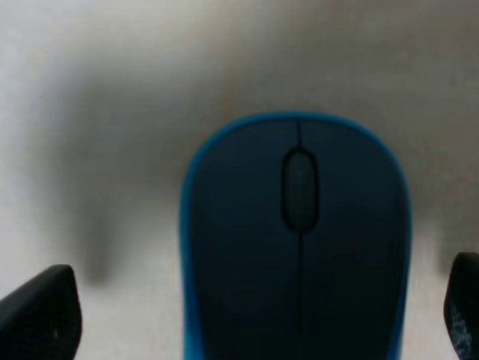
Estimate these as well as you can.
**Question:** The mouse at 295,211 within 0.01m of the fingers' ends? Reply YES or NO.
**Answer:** NO

